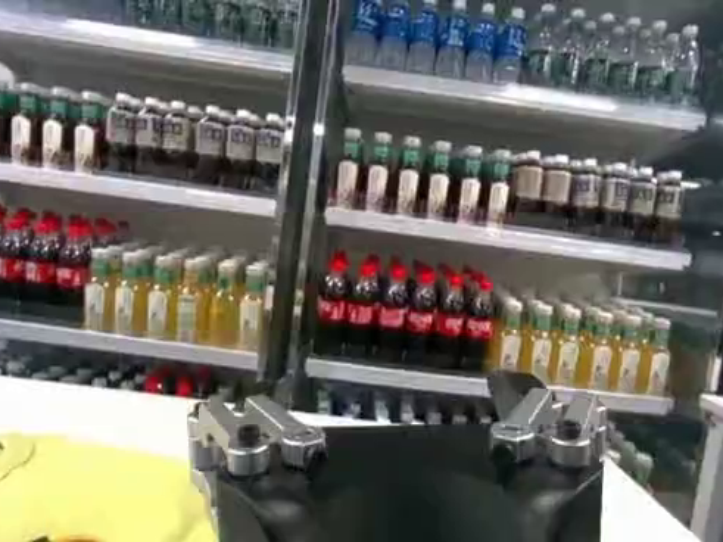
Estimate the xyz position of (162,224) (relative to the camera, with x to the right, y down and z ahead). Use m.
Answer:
(-0.583, -0.136, 1.457)

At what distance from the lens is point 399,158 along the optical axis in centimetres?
119.3

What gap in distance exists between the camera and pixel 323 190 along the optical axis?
110.5 centimetres

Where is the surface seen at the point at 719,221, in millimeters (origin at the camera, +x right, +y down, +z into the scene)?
(824, -114, 1082)

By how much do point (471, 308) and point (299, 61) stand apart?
0.670m

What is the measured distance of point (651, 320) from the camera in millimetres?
1156

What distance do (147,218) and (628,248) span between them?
1.310m

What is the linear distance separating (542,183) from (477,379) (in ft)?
1.632

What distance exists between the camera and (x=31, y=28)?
1.175m

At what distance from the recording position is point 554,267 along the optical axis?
1.477 meters

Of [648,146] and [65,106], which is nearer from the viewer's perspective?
[65,106]

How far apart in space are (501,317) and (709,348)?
0.461 metres

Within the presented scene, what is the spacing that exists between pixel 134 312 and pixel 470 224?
0.824m

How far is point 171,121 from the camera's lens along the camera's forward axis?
1.175 meters

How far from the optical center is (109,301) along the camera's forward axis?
116.4cm

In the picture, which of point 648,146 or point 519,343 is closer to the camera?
point 519,343

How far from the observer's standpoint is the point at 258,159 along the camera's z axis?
1190mm

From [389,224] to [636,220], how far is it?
0.613 meters

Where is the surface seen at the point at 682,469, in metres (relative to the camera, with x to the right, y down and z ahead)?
(0.759, 0.467, 1.103)

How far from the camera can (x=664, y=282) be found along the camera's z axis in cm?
124.8

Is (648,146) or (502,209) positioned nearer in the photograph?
(502,209)
